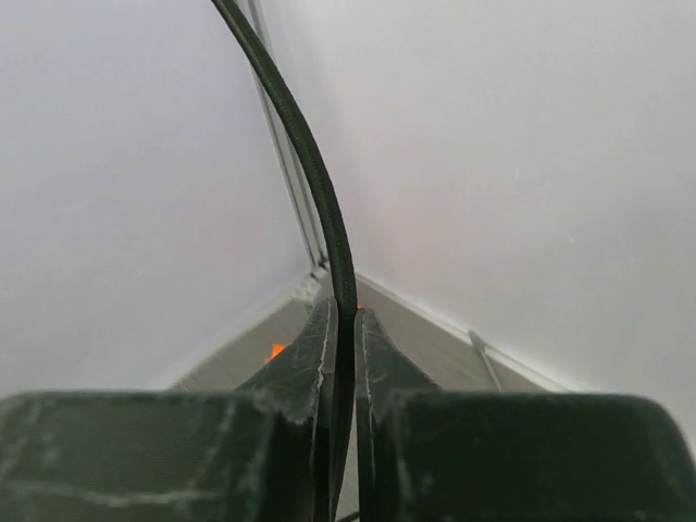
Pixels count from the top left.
Compared with the surface at (626,41), the surface at (15,131) is farther from the lens by 19.5 cm.
The real-world distance between the surface at (525,280) and the surface at (626,41) is approximately 28.6 cm.
Looking through the camera, the surface at (241,284) is about 86.2 cm away.
A string stretched from the surface at (573,143) to the surface at (241,284) would measure 61.0 cm.
Relative to the camera, the surface at (560,64) sits at a depth of 40.2 cm.
The camera is separated from the surface at (525,280) by 56.6 cm.
The camera depth at the surface at (542,282) is 54.9 cm.
The direct distance between the surface at (560,64) and the surface at (542,282) works out to 24.9 cm.
